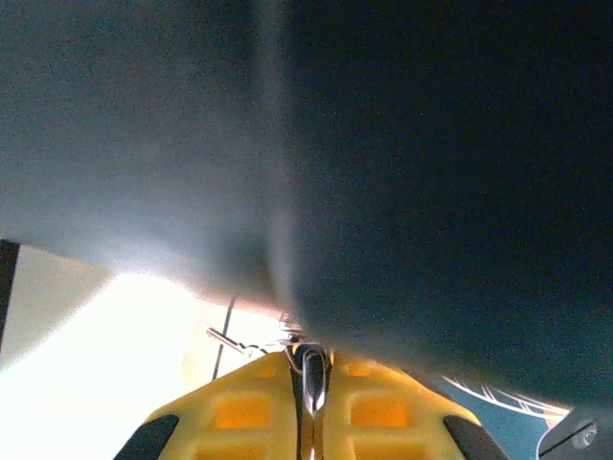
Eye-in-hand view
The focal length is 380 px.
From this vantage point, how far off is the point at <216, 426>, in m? 0.061
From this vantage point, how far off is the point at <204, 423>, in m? 0.061
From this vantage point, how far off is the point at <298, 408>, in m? 0.065
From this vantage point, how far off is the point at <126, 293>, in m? 0.107
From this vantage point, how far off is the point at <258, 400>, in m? 0.070
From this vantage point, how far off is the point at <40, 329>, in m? 0.084
